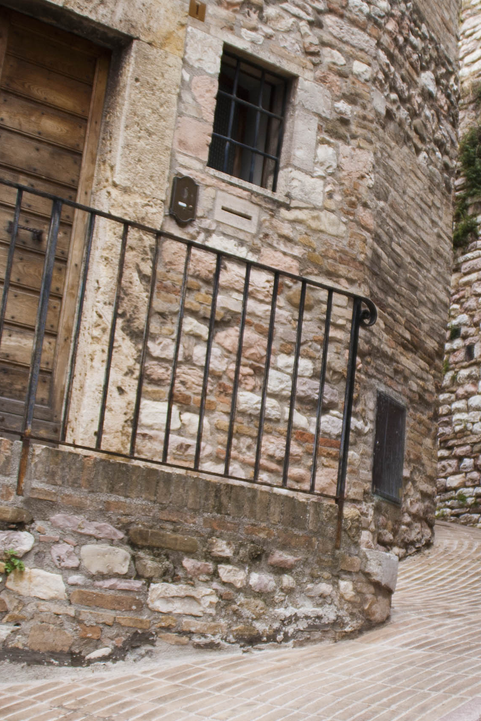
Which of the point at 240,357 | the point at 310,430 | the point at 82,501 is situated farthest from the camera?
the point at 310,430

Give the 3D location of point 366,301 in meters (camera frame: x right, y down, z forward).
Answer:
(0.74, -0.34, 6.09)

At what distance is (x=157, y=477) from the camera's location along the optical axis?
506 centimetres

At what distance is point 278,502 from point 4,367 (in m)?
1.91

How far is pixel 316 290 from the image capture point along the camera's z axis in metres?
7.18

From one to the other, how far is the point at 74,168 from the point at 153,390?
1.51 meters

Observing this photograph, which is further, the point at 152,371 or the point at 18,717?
the point at 152,371

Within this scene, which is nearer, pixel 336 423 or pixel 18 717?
pixel 18 717

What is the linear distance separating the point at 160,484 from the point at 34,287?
6.28ft

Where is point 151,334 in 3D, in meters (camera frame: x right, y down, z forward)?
(-0.53, -0.15, 6.47)

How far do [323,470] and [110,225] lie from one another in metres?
2.01

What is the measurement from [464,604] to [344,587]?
1.54 m

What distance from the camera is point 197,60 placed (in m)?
7.02

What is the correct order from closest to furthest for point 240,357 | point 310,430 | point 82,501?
point 82,501, point 240,357, point 310,430

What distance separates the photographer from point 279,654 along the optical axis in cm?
517

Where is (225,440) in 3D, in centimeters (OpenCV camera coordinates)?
(-8, 50, 642)

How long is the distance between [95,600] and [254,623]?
35.5 inches

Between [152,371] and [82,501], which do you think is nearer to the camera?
[82,501]

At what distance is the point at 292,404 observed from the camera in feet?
17.6

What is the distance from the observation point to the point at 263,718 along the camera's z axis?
420 centimetres

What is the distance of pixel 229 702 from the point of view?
4.36 metres

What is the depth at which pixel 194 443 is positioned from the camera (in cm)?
642

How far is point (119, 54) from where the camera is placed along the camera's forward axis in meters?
6.89
